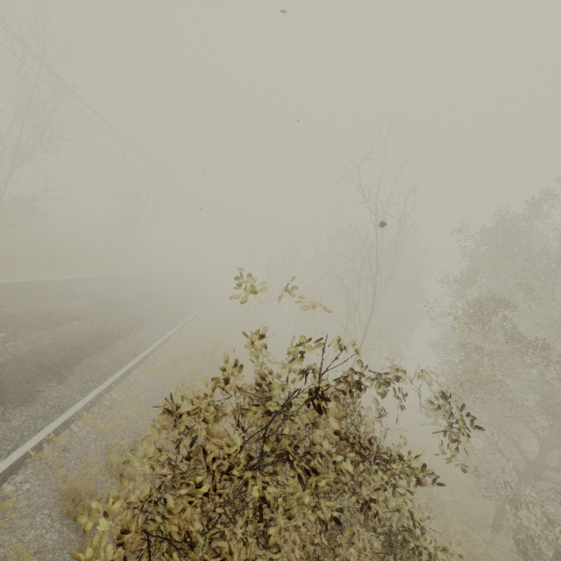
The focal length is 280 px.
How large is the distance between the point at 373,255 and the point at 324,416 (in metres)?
26.5

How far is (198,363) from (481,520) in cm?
1473

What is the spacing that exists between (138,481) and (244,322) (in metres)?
19.9

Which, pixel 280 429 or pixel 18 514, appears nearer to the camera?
pixel 280 429

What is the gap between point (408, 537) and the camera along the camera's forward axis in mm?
5000

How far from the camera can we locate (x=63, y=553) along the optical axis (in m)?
4.89

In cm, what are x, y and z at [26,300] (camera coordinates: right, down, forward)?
(-1093, 85, 1209)

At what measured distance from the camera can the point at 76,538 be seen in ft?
16.9

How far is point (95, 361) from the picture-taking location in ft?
33.8

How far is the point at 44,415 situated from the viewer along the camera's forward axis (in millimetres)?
7141

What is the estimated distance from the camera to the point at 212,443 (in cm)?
305

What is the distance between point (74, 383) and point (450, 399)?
33.2 ft

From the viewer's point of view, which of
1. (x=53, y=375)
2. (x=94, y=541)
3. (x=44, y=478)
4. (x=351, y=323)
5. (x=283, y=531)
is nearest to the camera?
(x=94, y=541)

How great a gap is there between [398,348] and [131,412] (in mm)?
24097

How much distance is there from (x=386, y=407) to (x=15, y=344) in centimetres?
2406

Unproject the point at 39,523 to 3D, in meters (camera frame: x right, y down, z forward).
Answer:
(-4.41, 4.44, 5.12)

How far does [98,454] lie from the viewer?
22.8 feet

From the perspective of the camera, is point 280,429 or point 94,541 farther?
point 280,429

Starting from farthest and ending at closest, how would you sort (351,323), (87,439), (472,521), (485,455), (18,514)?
1. (351,323)
2. (485,455)
3. (472,521)
4. (87,439)
5. (18,514)

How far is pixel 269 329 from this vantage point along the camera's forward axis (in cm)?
3212

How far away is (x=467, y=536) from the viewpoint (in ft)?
37.8

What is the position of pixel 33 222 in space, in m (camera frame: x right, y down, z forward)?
(-21.51, -5.08, 24.45)

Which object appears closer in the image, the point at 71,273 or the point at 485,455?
the point at 485,455
